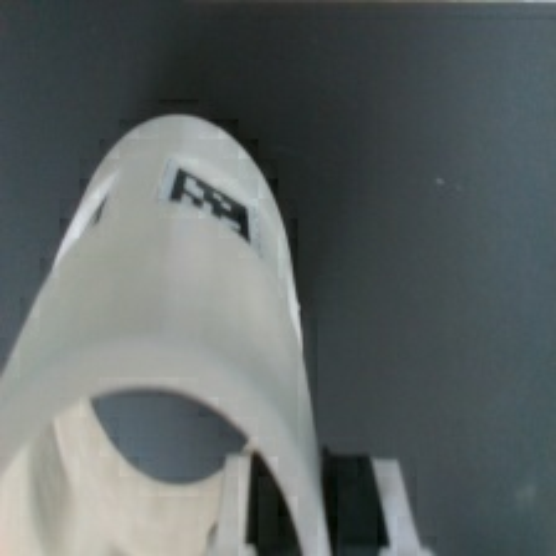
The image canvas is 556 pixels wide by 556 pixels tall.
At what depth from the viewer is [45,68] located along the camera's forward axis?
163 mm

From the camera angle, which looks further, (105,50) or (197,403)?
(197,403)

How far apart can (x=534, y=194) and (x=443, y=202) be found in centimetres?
4.0

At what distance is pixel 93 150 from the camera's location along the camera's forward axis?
0.17 metres

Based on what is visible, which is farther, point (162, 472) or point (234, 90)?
point (162, 472)

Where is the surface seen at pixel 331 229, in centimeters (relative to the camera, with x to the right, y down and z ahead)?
(2.2, -1.1, 17.3)

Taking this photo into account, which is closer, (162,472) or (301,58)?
(301,58)

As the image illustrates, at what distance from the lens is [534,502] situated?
0.19 m

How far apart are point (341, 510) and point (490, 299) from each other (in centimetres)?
12.2

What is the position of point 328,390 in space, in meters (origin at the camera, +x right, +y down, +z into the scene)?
(0.022, 0.031, 0.183)

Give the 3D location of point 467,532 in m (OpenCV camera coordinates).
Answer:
(0.091, 0.071, 0.193)

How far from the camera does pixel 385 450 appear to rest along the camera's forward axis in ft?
0.61

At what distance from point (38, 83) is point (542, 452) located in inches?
9.69

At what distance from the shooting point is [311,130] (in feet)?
0.55

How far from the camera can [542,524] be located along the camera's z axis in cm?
19.4

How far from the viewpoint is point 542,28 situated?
0.16m

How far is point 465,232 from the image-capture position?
0.17 meters

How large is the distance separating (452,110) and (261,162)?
0.08 m

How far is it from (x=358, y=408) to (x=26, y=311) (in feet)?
0.50

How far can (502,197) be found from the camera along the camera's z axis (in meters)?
0.17

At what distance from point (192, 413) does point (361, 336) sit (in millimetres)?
81
